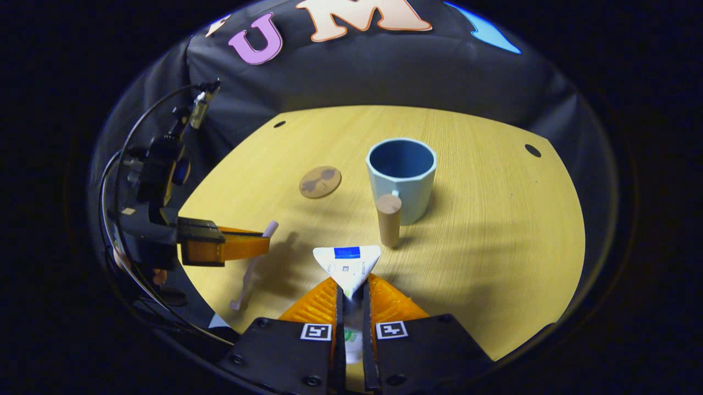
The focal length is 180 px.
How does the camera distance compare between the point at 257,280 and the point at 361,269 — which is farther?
the point at 257,280

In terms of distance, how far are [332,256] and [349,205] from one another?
6.13 inches

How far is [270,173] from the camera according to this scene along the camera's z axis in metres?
0.394

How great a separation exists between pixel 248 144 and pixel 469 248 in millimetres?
747

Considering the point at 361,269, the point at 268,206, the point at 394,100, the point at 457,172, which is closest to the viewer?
the point at 361,269

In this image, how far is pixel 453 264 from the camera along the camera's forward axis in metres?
0.183

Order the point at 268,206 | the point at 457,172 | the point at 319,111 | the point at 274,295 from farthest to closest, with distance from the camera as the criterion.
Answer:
1. the point at 319,111
2. the point at 268,206
3. the point at 457,172
4. the point at 274,295

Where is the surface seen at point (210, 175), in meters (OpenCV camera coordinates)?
(-0.538, -0.116, 0.501)

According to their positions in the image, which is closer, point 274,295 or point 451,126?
point 274,295

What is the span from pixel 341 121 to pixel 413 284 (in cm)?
51.7

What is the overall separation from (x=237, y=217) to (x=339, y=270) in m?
0.312

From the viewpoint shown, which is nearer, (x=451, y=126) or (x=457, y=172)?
(x=457, y=172)

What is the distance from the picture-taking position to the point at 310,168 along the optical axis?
0.368m

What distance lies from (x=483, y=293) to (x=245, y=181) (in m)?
0.548

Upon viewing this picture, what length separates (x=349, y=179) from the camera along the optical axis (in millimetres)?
321

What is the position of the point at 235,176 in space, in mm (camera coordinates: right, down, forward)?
(-345, -86, 432)

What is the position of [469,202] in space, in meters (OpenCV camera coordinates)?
(0.183, 0.000, 0.230)

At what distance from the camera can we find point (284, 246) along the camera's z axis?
10.13 inches

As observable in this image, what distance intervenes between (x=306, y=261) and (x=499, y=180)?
0.367 metres

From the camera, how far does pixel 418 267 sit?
0.635 feet

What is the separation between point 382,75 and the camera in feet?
1.328

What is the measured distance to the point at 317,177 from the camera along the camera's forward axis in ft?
1.110

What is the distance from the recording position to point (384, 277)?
196mm
